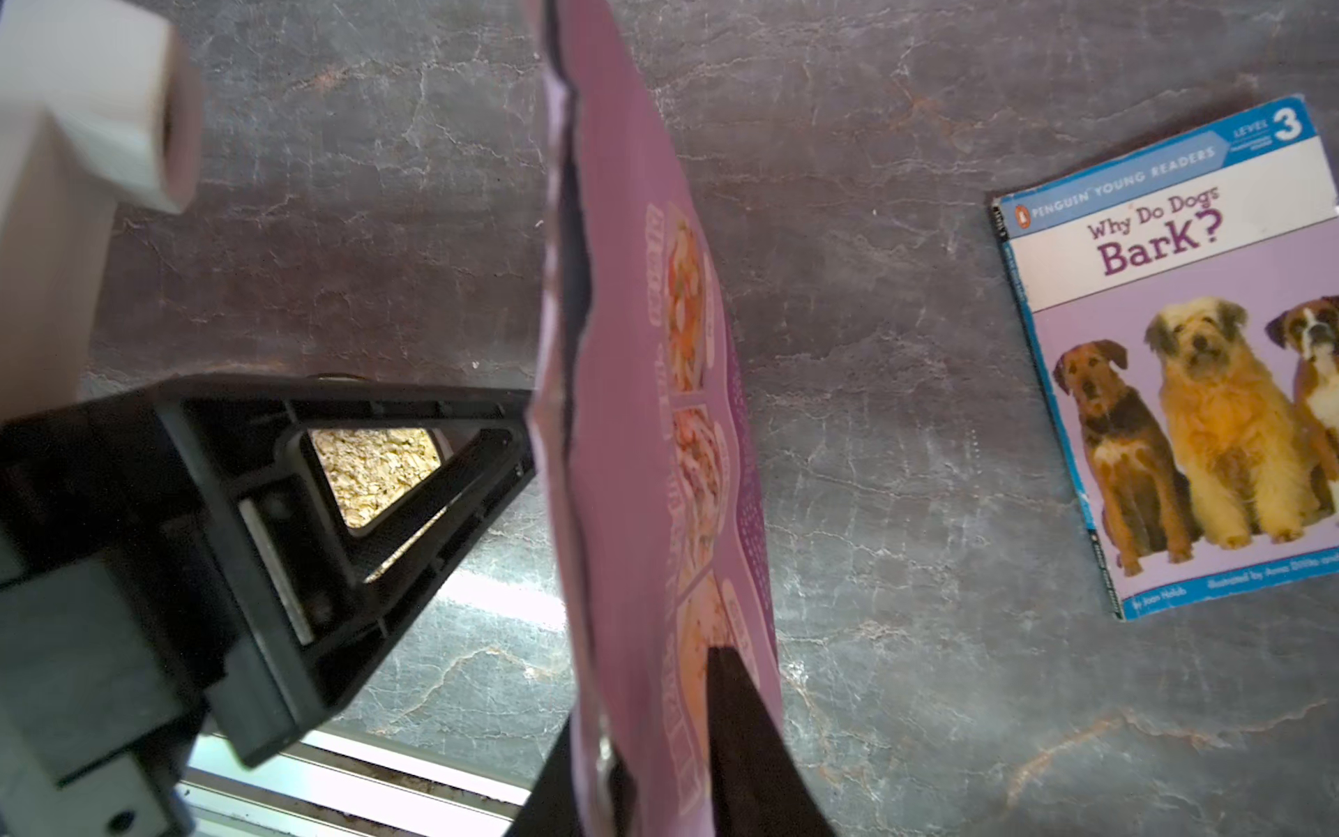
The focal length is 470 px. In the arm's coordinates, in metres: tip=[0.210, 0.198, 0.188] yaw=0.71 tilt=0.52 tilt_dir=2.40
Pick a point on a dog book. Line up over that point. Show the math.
Dog book: pixel (1174, 254)
Where the gripper would land: (684, 522)
Gap right in the image ~ 0.265 m
Gap up in the image ~ 0.141 m
Image right, in the arm's axes = (cos(yaw), sin(yaw)) = (cos(0.71), sin(0.71)) = (0.758, 0.652)
Image up, in the arm's axes = (-sin(yaw), cos(yaw)) = (-0.652, 0.758)
Move = gap right * image right + gap up * image up = 0.265 * (0.758, 0.652) + 0.141 * (-0.652, 0.758) = (0.109, 0.280) m
Goal = tip + move = (0.210, 0.198) + (0.109, 0.280) = (0.319, 0.478) m
Length of the move = sqrt(0.109**2 + 0.280**2) = 0.300 m
Lined up before moving (within 0.02 m)? 0.300 >= 0.02, so no
